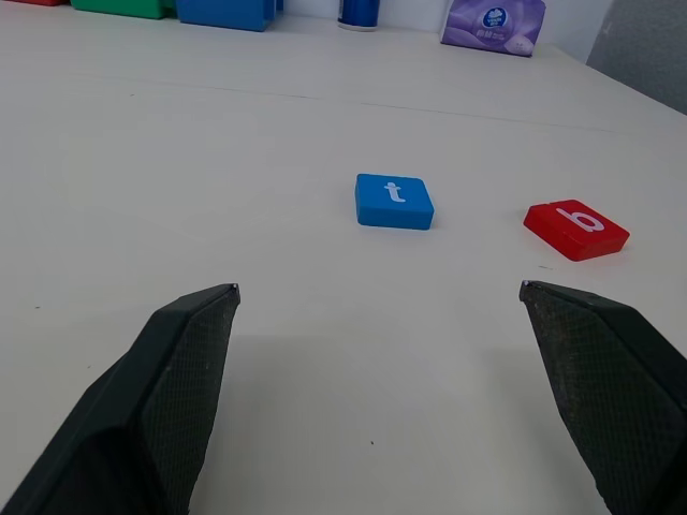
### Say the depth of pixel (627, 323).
I'd say 7.2 cm.

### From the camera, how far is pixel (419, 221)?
19.3 cm, roughly.

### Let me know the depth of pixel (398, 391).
I'd say 12.2 cm.

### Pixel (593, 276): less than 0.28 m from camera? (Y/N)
Y.

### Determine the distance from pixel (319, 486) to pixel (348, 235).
~11.0 cm

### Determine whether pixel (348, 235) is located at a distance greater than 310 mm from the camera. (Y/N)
N.

